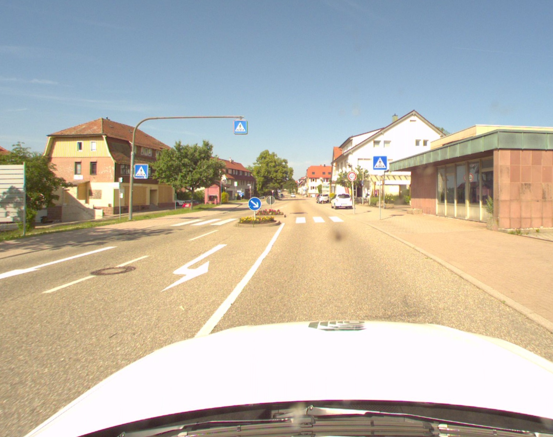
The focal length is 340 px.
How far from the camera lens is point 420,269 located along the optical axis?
6.38m

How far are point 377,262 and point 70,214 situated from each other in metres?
53.1

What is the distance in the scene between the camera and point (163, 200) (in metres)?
61.7

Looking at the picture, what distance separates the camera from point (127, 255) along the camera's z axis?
9747mm

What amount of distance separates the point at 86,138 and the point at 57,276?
167 feet

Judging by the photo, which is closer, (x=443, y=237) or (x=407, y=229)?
(x=443, y=237)

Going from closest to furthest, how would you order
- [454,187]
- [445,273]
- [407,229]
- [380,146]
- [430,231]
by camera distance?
1. [445,273]
2. [430,231]
3. [407,229]
4. [454,187]
5. [380,146]

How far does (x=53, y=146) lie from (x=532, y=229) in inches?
2332

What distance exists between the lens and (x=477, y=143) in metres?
11.9

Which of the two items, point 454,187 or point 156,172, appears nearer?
point 454,187

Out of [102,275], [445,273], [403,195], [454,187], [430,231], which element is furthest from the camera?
[403,195]

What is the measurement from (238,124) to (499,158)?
14662 millimetres

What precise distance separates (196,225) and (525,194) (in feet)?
48.0

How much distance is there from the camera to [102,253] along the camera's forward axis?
10.1 metres

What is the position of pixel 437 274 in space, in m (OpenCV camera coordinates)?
(2.95, 1.01, 5.98)

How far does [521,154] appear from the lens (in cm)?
1067

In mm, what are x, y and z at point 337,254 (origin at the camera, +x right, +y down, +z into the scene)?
(1545, 866, 8400)

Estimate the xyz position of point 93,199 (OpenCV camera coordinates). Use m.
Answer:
(-24.58, -2.88, 52.03)

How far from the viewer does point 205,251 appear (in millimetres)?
9662

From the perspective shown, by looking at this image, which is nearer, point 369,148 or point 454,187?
point 454,187

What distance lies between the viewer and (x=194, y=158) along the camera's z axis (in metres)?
30.2

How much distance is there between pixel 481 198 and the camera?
1394 cm

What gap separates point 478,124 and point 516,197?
72.1ft
